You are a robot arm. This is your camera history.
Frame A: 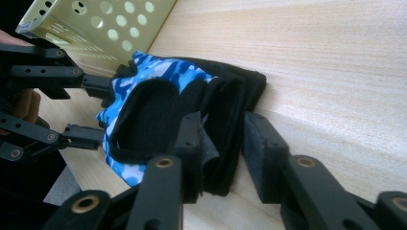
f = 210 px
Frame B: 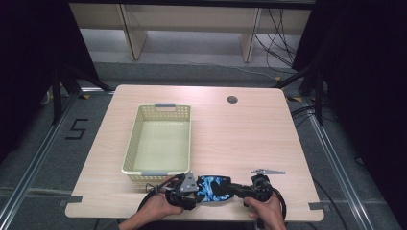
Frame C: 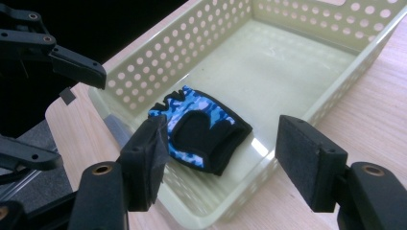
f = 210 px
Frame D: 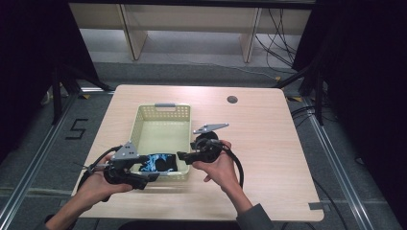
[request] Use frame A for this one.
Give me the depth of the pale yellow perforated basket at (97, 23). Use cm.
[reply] Around 17.3 cm.
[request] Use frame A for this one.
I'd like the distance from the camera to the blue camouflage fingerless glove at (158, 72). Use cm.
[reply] Approximately 12.6 cm.
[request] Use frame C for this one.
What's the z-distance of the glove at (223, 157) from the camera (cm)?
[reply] Roughly 21.8 cm from the viewpoint.
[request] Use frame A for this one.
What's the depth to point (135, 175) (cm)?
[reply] Roughly 10.0 cm from the viewpoint.
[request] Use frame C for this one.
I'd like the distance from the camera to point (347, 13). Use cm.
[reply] It's 24.7 cm away.
